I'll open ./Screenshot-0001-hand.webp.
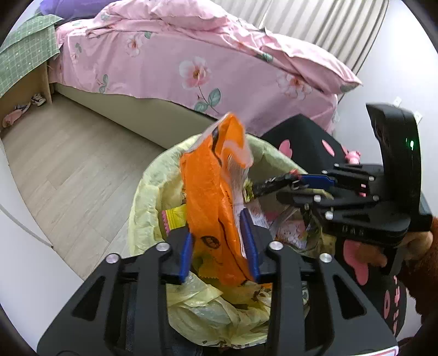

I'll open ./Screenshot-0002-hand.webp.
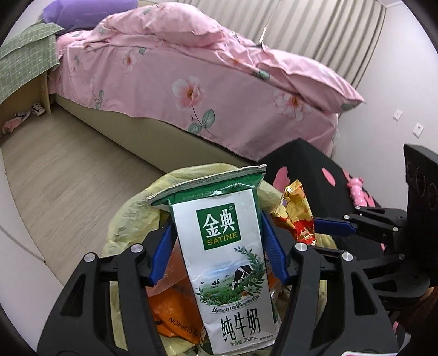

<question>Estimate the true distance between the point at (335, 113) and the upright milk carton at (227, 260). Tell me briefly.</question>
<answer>roughly 490 mm</answer>
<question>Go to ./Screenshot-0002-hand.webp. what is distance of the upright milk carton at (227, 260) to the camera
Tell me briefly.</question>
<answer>94 mm from the camera.</answer>
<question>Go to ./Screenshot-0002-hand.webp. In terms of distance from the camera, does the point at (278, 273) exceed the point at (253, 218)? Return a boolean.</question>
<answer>False</answer>
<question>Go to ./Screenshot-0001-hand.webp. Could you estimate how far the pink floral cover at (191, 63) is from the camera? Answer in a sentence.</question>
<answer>I'd say 461 mm.</answer>
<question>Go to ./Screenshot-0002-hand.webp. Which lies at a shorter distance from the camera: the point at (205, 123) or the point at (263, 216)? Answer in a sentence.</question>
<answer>That's the point at (263, 216).</answer>
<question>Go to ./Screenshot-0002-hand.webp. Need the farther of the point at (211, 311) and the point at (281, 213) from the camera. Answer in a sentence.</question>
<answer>The point at (281, 213) lies farther out.</answer>
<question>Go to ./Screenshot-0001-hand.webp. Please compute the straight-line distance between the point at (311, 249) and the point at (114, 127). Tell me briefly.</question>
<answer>Roughly 1015 mm.</answer>
